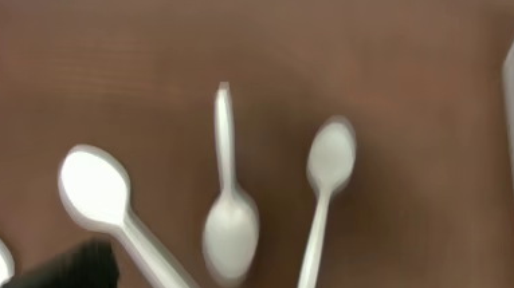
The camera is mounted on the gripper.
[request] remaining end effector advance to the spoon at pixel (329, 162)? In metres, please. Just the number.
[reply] 0.228
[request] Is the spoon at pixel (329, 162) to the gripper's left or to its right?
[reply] right
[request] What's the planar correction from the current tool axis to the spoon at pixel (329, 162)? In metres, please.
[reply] right: 0.011, down: 0.123
